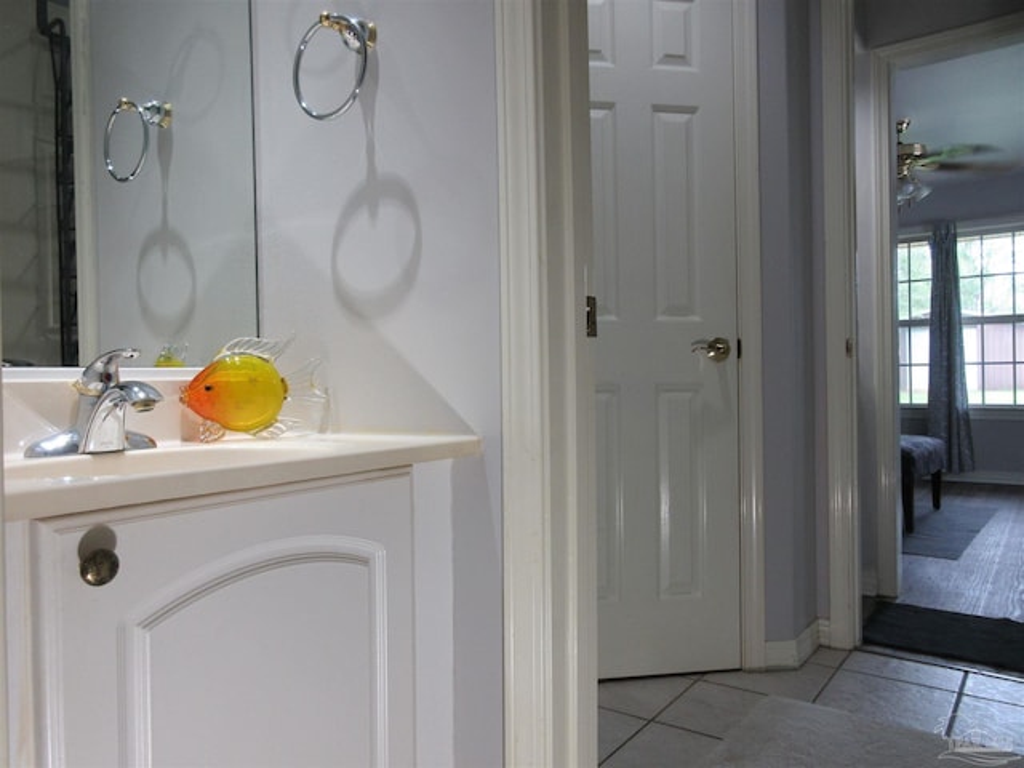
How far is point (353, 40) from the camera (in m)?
1.197
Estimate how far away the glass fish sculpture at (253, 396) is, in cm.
120.6
